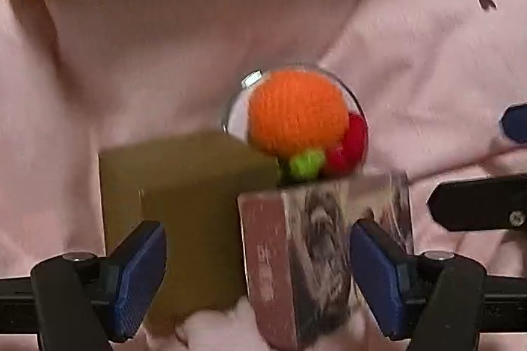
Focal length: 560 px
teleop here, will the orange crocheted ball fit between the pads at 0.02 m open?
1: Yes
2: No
2
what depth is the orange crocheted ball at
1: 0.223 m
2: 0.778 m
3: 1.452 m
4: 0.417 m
1
